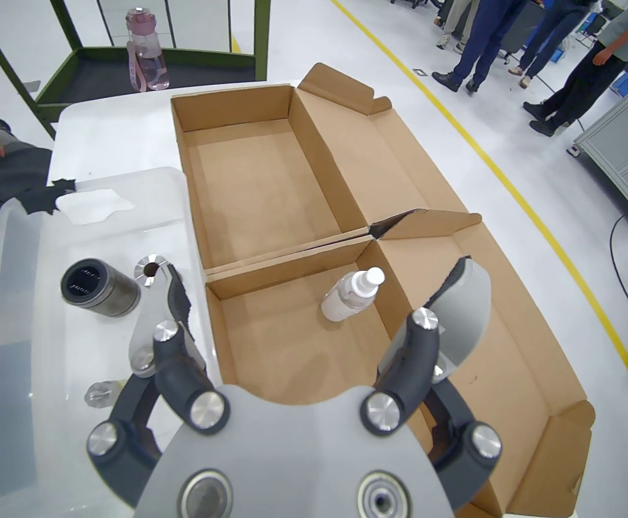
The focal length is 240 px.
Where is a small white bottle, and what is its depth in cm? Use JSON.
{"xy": [351, 296], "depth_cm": 22.8}
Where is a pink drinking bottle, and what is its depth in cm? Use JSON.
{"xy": [144, 55], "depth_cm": 66.5}
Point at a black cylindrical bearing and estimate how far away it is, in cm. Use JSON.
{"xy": [99, 289], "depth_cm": 23.4}
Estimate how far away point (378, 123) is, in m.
0.53
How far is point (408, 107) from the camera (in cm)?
163.9
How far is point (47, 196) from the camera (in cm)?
24.4
